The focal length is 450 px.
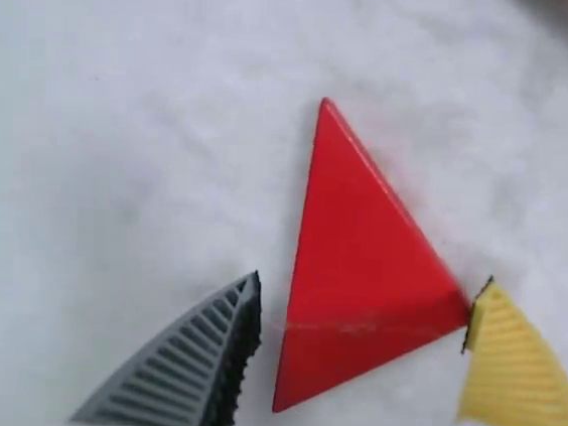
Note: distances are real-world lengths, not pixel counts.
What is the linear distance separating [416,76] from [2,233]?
0.16 meters

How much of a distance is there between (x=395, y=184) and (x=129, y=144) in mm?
85

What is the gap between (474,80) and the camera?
0.371 ft

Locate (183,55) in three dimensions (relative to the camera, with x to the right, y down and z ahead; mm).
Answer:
(-29, -46, 133)

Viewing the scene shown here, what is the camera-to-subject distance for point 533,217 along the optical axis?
118mm

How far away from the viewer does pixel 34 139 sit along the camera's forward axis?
0.16 meters

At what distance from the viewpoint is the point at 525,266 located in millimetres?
122

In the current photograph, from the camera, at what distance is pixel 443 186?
4.82 inches

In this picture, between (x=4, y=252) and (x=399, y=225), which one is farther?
(x=4, y=252)

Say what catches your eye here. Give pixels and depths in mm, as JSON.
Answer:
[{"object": "red triangle", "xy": [352, 270], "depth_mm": 123}, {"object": "white bench", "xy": [116, 119], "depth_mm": 146}]

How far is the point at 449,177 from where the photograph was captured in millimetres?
121

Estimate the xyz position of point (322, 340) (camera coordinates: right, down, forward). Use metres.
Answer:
(0.011, 0.036, 0.130)

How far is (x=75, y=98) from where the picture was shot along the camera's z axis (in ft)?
0.49

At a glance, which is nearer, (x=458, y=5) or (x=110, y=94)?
(x=458, y=5)

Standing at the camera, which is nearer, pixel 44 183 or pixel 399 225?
pixel 399 225

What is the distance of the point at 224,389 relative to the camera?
9.4 centimetres

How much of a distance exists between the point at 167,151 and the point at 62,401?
12.3cm

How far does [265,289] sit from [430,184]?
0.06m
